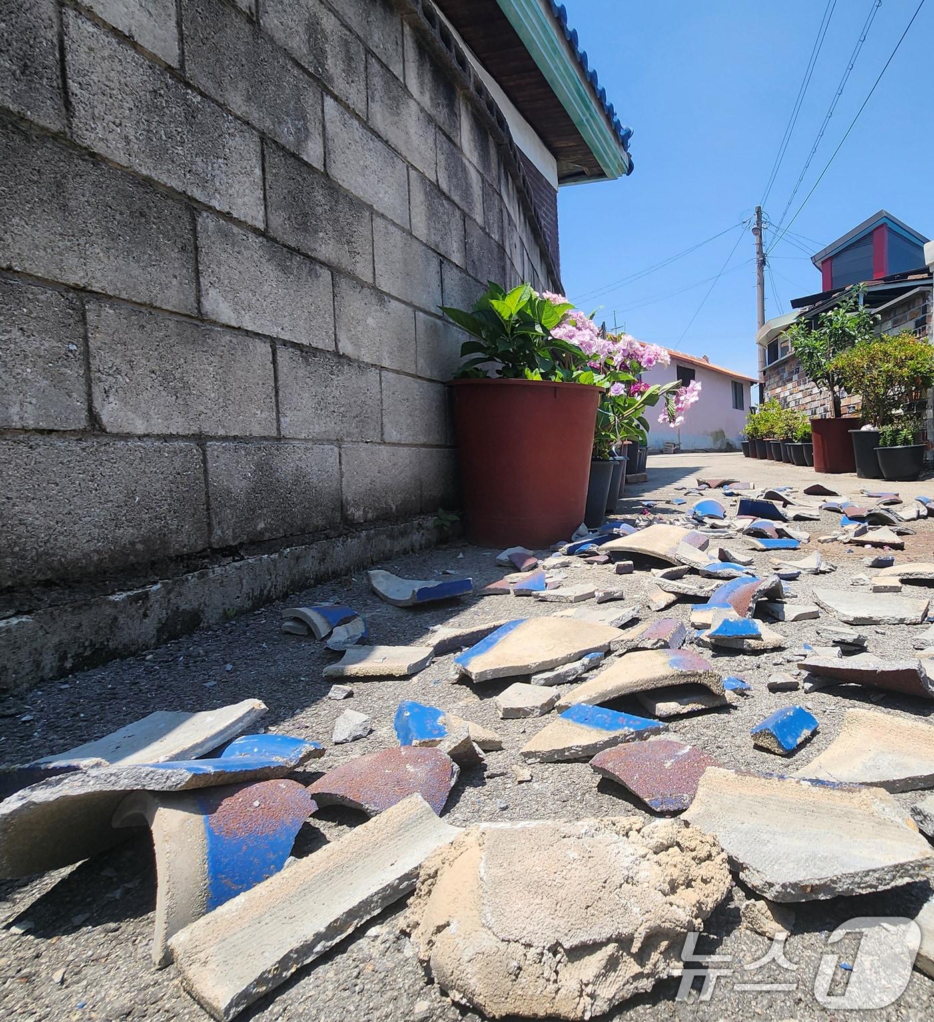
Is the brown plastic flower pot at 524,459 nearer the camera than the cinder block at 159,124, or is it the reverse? cinder block
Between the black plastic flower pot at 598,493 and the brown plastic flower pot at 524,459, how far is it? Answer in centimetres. 63.8
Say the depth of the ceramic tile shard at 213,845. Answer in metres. 0.784
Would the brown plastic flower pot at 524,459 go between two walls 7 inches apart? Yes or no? No
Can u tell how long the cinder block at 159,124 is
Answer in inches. 16.1
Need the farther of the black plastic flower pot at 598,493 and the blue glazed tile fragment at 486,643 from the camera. black plastic flower pot
